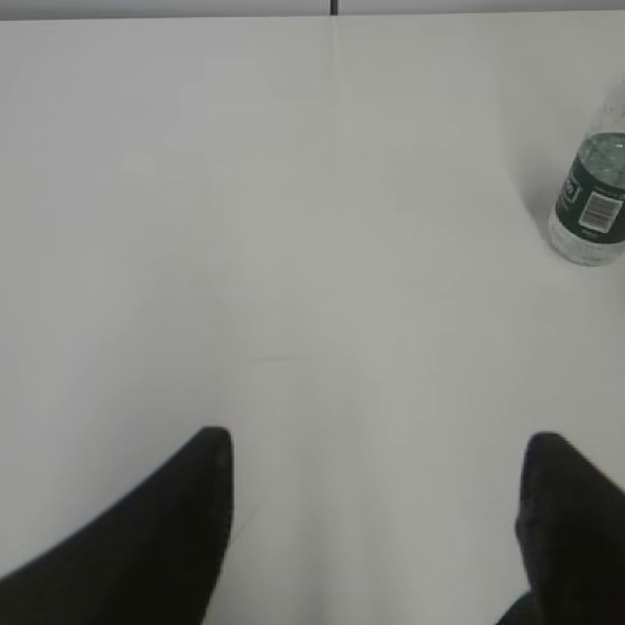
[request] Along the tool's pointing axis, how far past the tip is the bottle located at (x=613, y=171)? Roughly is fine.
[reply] 30 centimeters or so.
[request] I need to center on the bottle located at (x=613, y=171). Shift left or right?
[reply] Right for the bottle located at (x=613, y=171).
